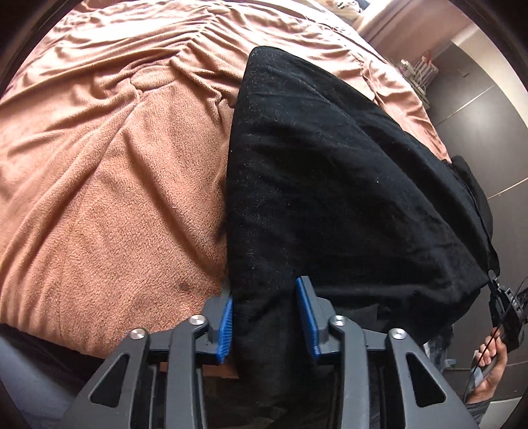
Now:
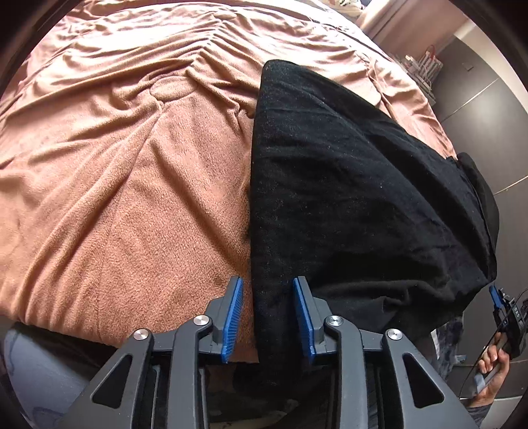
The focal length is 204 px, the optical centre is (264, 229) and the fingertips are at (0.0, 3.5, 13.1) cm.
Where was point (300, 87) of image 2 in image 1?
[288, 73]
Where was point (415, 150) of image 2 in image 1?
[412, 145]
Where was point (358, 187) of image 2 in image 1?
[353, 183]
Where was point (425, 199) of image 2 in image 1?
[424, 196]
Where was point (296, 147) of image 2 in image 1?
[282, 135]
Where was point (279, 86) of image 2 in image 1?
[265, 71]
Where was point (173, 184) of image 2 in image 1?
[140, 175]
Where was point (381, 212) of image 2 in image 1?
[377, 211]
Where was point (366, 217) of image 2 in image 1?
[361, 217]
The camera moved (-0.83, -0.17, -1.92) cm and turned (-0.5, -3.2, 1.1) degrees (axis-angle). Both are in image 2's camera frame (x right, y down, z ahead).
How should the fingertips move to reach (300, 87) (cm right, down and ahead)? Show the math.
Match in image 1: (288, 73)
Lens distortion: too large to triangulate
Depth ≈ 15.6 cm
Right of the camera ≈ 3.3 cm
Down from the camera ≈ -13.3 cm
From the fingertips = (right, down, depth) - fingertips = (3.3, -13.3, 15.6) - (0.0, 3.5, 13.1) = (3.3, -16.8, 2.5) cm
Between the fingers? no
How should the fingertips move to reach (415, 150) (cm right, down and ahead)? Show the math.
Match in image 1: (412, 145)
Lens distortion: too large to triangulate
Depth ≈ 19.1 cm
Right of the camera ≈ 19.1 cm
Down from the camera ≈ -9.9 cm
From the fingertips = (right, down, depth) - fingertips = (19.1, -9.9, 19.1) - (0.0, 3.5, 13.1) = (19.1, -13.4, 6.0) cm
Between the fingers? no
